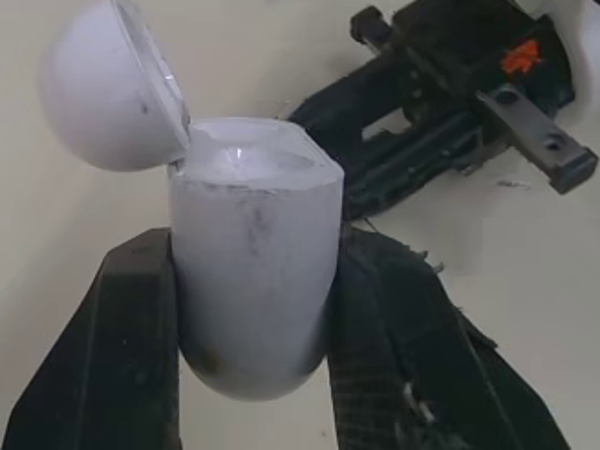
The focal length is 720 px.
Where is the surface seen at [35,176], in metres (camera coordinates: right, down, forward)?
(-0.089, -0.016, 0.232)

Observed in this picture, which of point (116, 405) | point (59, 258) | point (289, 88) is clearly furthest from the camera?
point (289, 88)

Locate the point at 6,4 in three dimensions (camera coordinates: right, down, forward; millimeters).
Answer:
(-122, -92, 280)

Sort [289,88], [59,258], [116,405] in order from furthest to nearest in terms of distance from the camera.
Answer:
[289,88], [59,258], [116,405]

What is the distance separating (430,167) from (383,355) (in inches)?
6.19

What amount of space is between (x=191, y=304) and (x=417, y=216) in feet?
0.56

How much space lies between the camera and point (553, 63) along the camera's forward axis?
0.22 metres

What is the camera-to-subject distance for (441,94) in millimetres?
222

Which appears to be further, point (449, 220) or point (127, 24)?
point (449, 220)

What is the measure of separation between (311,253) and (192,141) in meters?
0.02

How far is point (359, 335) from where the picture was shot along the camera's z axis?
0.253 feet

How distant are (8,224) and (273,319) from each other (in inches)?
6.46

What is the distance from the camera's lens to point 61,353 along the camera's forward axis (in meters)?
0.07

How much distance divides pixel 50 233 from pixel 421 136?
118mm

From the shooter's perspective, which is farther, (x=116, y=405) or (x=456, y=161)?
(x=456, y=161)

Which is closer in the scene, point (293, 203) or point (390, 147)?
point (293, 203)

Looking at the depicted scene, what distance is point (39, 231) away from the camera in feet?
0.72

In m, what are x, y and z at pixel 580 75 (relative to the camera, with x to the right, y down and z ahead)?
(0.081, -0.044, 0.221)

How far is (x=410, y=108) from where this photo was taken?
23.6 cm

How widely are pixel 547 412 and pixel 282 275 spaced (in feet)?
0.09

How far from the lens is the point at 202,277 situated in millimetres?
81

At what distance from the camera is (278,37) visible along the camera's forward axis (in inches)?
11.71

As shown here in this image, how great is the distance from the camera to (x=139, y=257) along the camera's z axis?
0.08 m
